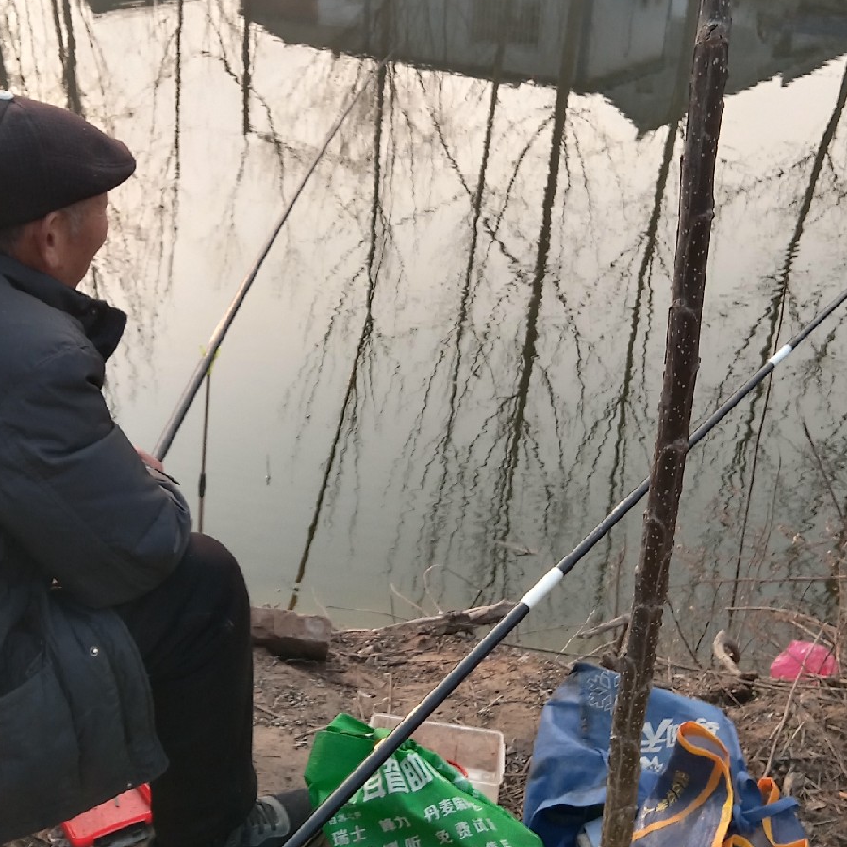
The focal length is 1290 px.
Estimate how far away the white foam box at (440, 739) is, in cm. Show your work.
Edges: (371, 716), (499, 796)
Actual size: about 29.4 cm
Apparent size = sqrt((499 - 371)^2 + (796 - 716)^2) = 151 px
Distance from the camera = focal length * actual size / apparent size = 1290 * 29.4 / 151 = 251.2 cm
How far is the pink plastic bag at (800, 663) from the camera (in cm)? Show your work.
Edges: (769, 667), (838, 667)
Actual size: about 15.9 cm
Apparent size = 838 - 769 = 69 px
Distance from the camera = focal length * actual size / apparent size = 1290 * 15.9 / 69 = 297.3 cm
